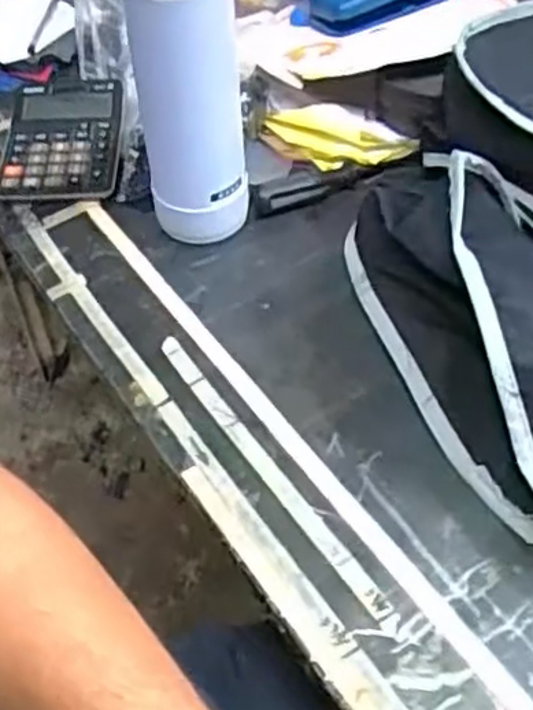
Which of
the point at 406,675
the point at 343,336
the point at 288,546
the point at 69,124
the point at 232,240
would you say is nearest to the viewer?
the point at 406,675

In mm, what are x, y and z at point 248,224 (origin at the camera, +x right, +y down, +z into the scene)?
(-14, -105, 679)

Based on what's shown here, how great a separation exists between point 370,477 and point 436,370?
0.292 ft

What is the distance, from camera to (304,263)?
64.3 cm

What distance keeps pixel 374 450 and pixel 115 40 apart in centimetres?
46.8

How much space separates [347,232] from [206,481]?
0.229m

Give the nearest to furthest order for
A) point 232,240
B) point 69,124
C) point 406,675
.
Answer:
1. point 406,675
2. point 232,240
3. point 69,124

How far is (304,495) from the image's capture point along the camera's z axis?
0.527 meters

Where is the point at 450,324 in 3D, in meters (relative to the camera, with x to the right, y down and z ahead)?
(0.121, -0.021, 0.575)

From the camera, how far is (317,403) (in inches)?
22.43

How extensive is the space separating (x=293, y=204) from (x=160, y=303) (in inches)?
5.33

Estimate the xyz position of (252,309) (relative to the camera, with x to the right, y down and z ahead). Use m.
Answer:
(-0.010, -0.034, 0.629)

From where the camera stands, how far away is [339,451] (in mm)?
544

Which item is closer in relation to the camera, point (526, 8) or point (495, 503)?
point (495, 503)

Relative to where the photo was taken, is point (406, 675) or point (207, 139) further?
point (207, 139)

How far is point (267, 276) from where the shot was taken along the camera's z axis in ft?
2.112

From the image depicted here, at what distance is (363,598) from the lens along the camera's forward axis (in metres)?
0.487

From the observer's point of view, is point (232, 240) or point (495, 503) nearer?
point (495, 503)

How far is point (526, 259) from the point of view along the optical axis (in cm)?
51.0

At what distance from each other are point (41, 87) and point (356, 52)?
0.986 feet

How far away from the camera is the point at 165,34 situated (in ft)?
1.745

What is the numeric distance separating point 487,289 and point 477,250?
3.0 centimetres

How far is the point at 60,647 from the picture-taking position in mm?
359
